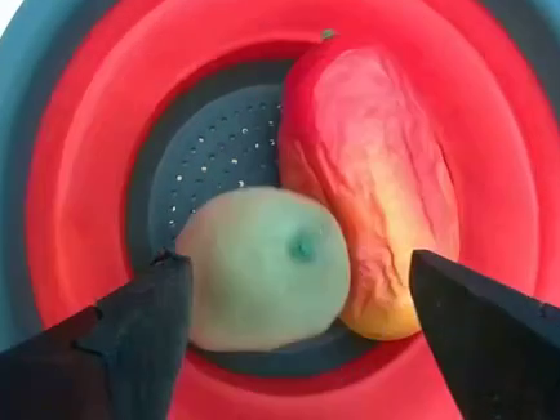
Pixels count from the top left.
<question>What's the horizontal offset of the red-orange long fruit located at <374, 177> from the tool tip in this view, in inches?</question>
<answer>My estimate is 1.1 in to the right.</answer>
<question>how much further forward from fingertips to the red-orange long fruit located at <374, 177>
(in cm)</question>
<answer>Close to 3.6 cm.</answer>
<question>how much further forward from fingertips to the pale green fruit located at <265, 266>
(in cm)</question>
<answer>Around 1.0 cm forward.</answer>
